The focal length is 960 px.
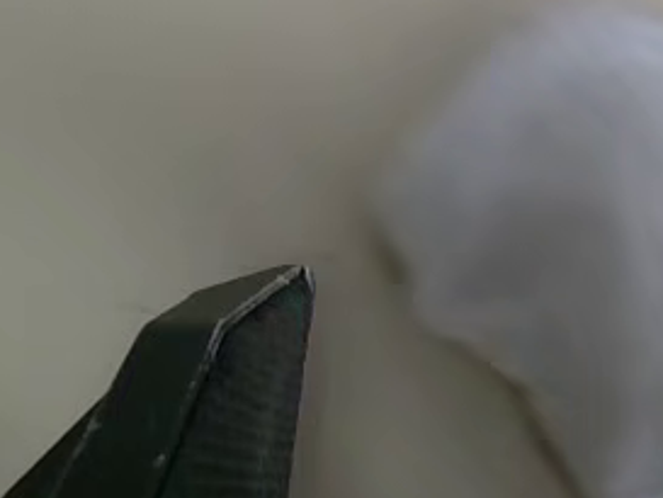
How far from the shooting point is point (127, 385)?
72 mm

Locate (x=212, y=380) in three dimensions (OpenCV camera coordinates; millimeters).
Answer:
(-9, 10, 74)

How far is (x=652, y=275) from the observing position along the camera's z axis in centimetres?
10.1

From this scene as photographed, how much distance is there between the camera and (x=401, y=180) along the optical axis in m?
0.115

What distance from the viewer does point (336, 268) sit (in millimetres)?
113

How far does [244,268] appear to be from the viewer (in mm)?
111

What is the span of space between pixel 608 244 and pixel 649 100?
19mm

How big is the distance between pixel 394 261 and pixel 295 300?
24 millimetres

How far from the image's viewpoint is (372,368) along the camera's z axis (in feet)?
0.357

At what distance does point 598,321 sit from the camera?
101 millimetres

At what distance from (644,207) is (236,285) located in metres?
0.046

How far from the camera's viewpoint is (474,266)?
0.354 ft

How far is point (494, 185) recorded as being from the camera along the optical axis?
110mm

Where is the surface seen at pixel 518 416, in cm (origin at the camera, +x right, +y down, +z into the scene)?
(2.1, 1.9, 10.6)

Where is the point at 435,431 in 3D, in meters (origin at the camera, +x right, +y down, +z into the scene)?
(0.012, 0.020, 0.106)
